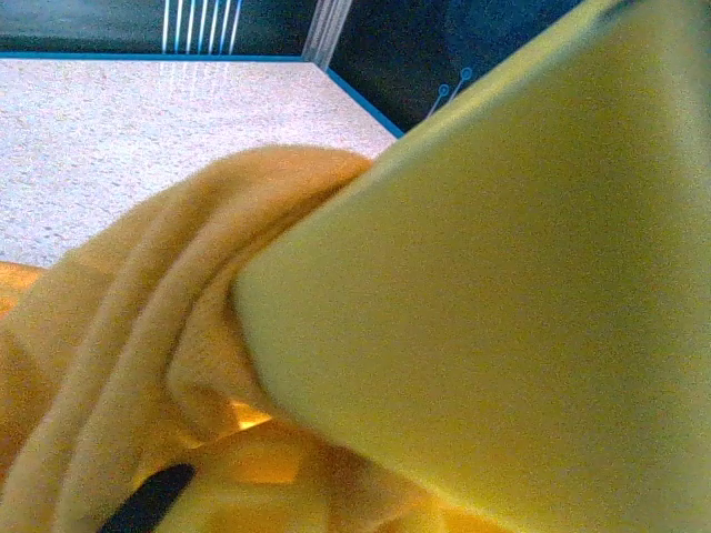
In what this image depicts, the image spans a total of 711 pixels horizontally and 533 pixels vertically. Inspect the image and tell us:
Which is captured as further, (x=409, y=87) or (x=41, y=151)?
(x=409, y=87)

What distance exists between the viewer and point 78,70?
49.5 centimetres

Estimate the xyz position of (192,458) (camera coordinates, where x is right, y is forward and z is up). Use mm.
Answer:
(-25, 67, -30)

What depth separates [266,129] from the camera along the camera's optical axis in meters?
0.565

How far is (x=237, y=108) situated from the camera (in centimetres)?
57.2

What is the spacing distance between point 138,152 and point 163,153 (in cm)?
2.5

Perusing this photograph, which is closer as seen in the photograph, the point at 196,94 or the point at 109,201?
the point at 109,201

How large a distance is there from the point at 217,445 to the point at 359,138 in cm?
61.8

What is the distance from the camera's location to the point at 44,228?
346mm

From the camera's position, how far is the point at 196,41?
0.630 metres

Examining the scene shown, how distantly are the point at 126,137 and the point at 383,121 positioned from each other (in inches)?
16.06

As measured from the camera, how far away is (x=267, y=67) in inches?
26.91

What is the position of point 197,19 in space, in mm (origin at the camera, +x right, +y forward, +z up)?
(-224, 607, 350)

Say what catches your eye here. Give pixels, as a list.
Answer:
- t-shirt (122, 344)

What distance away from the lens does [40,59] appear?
1.579ft

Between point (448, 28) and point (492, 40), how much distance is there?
75 mm

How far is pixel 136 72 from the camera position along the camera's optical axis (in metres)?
0.537

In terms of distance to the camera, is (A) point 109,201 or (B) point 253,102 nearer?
(A) point 109,201
